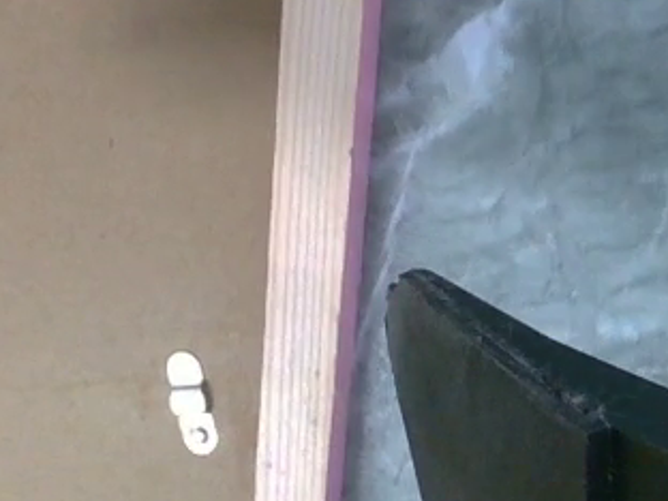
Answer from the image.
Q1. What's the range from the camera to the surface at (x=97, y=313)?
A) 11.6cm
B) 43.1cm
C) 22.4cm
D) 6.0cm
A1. C

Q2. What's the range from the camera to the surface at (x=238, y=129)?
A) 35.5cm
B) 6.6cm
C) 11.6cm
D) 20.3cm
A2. D

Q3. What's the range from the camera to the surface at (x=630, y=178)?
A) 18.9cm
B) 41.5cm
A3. A

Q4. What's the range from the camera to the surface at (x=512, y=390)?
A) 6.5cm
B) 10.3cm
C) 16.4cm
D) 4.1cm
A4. B

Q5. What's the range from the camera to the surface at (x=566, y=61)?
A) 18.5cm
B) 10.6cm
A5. A

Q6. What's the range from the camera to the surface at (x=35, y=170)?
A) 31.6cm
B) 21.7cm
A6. B

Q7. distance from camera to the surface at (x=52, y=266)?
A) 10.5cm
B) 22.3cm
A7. B

